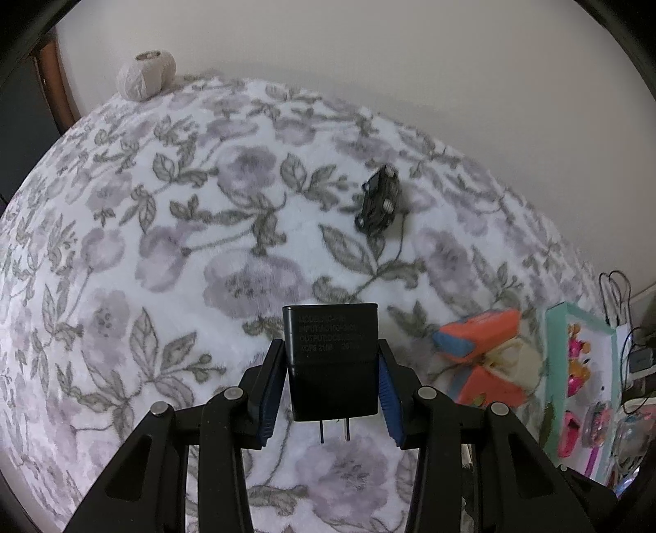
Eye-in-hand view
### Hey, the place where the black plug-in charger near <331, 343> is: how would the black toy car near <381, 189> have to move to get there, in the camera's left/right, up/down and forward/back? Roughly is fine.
left: 2 inches, down: 4 inches, back: 4 inches

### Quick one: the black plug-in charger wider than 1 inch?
yes

